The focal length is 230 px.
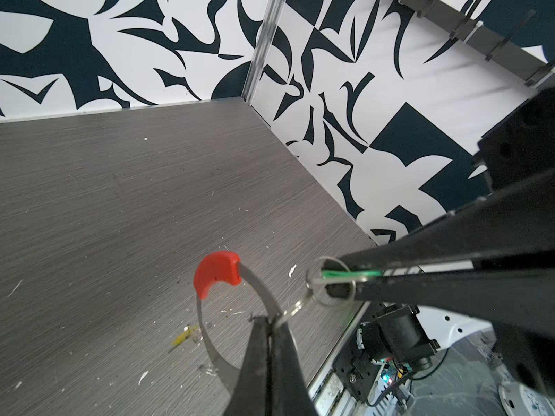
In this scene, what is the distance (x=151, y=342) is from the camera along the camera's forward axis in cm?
34.7

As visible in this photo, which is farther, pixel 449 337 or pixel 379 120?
pixel 379 120

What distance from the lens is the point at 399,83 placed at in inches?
22.30

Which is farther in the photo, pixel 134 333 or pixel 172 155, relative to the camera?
pixel 172 155

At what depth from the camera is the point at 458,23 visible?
45.0 cm

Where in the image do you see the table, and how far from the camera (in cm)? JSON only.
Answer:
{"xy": [88, 216], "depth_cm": 40.4}

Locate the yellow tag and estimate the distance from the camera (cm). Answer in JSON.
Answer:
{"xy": [184, 336], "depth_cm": 36.7}

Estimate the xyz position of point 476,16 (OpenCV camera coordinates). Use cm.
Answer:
(37.6, -34.0, 44.4)

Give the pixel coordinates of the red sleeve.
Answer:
(218, 274)

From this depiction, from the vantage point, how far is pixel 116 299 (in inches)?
14.06

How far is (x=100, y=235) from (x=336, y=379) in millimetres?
480

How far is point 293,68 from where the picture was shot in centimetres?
73.5

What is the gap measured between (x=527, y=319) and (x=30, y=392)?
0.45m

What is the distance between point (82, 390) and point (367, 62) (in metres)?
0.80

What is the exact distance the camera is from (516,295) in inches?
2.67

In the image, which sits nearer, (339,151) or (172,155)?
(172,155)

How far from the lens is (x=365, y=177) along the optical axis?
2.313ft

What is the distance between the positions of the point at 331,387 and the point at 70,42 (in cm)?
79.5

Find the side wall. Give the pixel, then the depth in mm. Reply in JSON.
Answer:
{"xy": [376, 144], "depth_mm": 653}

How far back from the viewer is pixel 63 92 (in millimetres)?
492

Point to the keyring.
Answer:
(206, 335)

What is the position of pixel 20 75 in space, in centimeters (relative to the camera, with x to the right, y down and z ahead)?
(-50.7, -24.4, 42.8)
